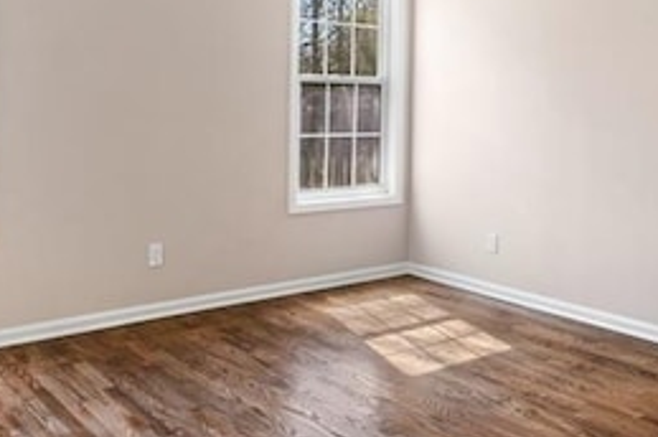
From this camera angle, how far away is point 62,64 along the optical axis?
427 cm

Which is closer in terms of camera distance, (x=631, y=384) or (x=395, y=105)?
(x=631, y=384)

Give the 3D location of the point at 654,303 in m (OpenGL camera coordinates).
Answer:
(1.77, -0.45, -4.33)

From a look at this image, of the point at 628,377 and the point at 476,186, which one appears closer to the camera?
the point at 628,377

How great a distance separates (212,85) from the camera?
4816 millimetres

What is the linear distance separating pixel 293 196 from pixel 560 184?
169 centimetres

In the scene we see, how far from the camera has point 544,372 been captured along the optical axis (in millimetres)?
3907

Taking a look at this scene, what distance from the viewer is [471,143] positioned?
5.32 metres

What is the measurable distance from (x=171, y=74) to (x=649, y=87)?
8.83 ft

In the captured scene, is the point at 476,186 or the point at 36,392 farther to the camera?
the point at 476,186

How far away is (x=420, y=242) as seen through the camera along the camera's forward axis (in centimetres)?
582

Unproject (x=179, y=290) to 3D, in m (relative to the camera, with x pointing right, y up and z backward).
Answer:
(-0.87, -0.40, -4.90)

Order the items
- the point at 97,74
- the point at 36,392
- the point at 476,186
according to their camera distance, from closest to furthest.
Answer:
the point at 36,392 → the point at 97,74 → the point at 476,186

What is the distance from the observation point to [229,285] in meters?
5.09

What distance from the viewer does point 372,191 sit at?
579cm

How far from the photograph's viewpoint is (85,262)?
4.53 meters

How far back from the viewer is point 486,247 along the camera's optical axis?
5.29 metres

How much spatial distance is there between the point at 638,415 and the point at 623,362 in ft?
2.18

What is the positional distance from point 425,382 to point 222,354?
41.3 inches

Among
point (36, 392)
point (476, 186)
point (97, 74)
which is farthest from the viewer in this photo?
point (476, 186)

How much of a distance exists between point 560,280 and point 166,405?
8.07 feet

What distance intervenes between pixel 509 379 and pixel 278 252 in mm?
1937

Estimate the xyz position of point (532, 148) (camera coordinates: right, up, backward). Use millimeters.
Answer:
(1270, 440, -4898)
